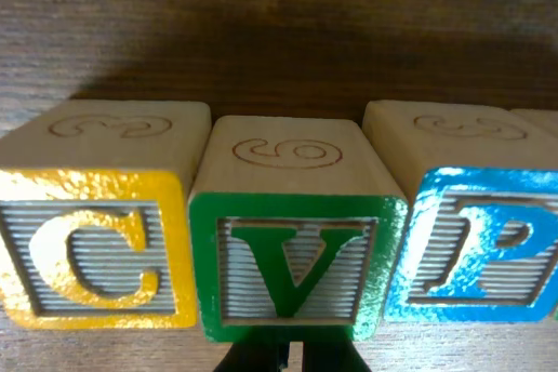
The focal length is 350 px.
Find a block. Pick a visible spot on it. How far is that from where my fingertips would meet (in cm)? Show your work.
Where the fingertips would meet: at (279, 302), depth: about 9.5 cm
Block: at (70, 193), depth: about 4.5 cm
Forward = object depth - fingertip depth = 4.5 - 9.5 = -5.0 cm
Right of the fingertips: about -2.6 cm
Down from the fingertips: about -3.2 cm
Distance = sqrt(forward^2 + right^2 + down^2) = sqrt((-5.0)^2 + (-2.6)^2 + (-3.2)^2) = 6.5 cm
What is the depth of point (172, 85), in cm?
6.9
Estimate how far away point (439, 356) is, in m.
0.113
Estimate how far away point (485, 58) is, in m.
0.069
